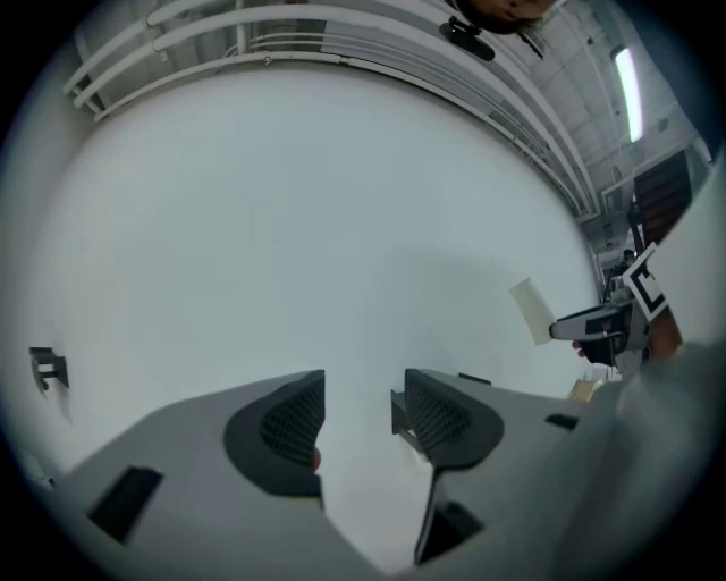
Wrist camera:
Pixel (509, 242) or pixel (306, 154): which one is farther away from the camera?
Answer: Pixel (509, 242)
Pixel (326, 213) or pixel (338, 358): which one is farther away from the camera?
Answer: Pixel (326, 213)
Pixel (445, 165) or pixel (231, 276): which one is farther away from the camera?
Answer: Pixel (445, 165)
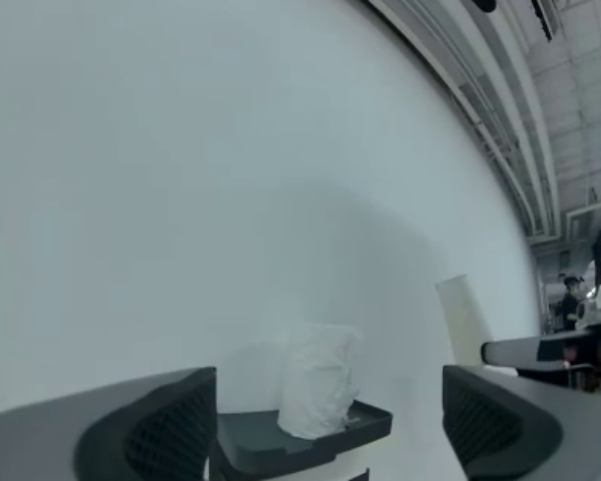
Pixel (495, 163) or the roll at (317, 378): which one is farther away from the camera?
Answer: Pixel (495, 163)
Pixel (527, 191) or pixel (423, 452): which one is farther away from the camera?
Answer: Pixel (527, 191)
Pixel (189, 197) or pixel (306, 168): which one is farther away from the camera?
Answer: Pixel (306, 168)
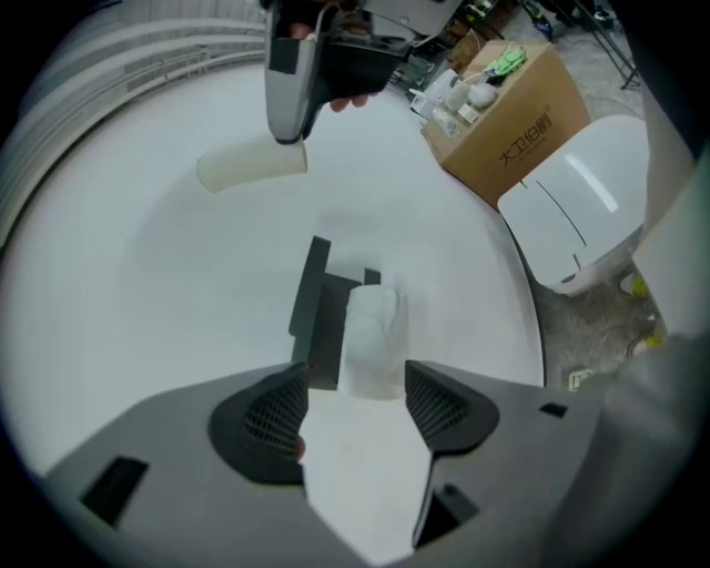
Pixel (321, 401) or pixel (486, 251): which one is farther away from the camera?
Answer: Pixel (486, 251)
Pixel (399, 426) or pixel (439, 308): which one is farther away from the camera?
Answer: Pixel (439, 308)
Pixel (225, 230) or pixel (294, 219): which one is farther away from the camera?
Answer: Pixel (294, 219)
